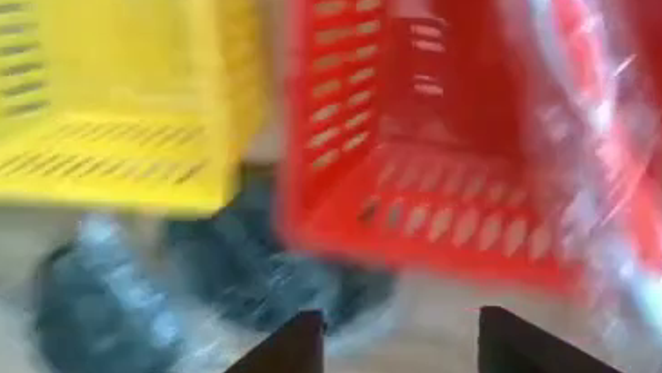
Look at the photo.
**Depth estimate for the spot at (105, 218), please. Round it.**
Roughly 25 cm

**I want to know how far the spot at (161, 221) is from the camera. Round it.**
Roughly 24 cm

**I'd like the distance from the camera to the spot at (37, 267). Round it.**
Roughly 27 cm

**Tell me how far it is between the spot at (529, 328) and the spot at (105, 218). Round it.**
Roughly 20 cm

**Is the spot at (630, 4) less than 40 cm from the camera? Write 1 for yes and 0 for no.**
1

**Can you tell how far the spot at (529, 328) is from the camera? Round it.**
Roughly 9 cm

